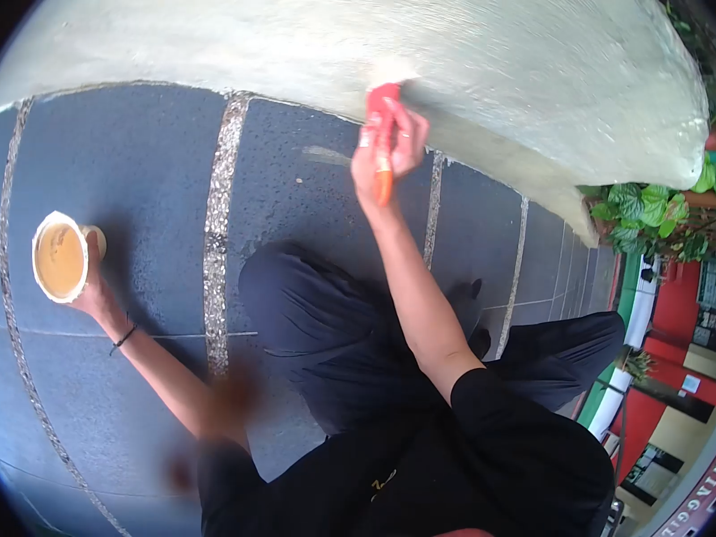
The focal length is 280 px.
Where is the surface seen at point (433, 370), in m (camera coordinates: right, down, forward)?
(0.104, 0.142, 0.354)

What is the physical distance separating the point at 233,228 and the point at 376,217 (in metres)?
0.207

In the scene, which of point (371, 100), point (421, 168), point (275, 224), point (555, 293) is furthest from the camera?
point (555, 293)

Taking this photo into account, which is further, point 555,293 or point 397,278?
point 555,293

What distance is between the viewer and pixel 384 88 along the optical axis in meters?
0.271

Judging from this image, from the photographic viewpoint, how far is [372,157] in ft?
0.956

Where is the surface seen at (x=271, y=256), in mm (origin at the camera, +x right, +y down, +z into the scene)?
(-98, -14, 303)

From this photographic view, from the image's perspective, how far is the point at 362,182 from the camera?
32.4cm

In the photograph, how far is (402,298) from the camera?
37.2 centimetres

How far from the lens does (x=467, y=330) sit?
0.574 metres

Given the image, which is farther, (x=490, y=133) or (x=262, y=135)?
(x=490, y=133)

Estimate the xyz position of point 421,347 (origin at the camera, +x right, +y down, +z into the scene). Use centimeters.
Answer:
(8.8, 11.1, 36.5)

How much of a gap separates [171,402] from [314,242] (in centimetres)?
34.5

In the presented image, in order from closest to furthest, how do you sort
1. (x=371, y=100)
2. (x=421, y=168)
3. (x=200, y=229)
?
(x=371, y=100) < (x=200, y=229) < (x=421, y=168)

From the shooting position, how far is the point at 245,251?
38.8cm

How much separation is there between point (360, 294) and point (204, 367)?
0.281 m

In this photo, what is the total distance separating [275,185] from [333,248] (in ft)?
0.474

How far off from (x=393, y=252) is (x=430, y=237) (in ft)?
0.868

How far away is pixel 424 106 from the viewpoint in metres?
0.358

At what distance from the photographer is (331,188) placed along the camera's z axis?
1.451 ft

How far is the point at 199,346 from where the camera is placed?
0.366 m

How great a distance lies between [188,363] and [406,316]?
34.9cm
